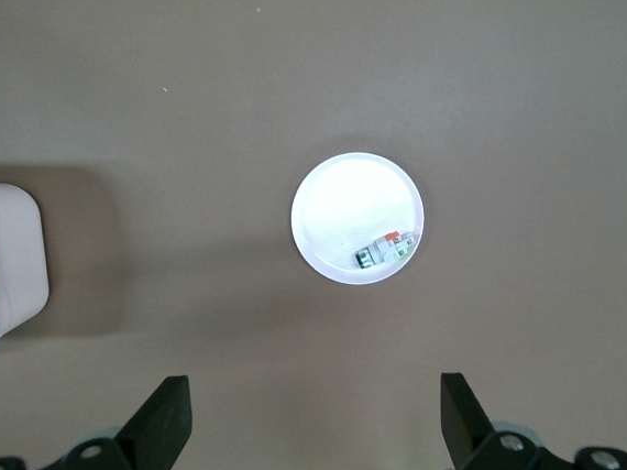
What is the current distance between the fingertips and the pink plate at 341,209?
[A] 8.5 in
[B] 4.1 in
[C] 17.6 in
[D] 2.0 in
C
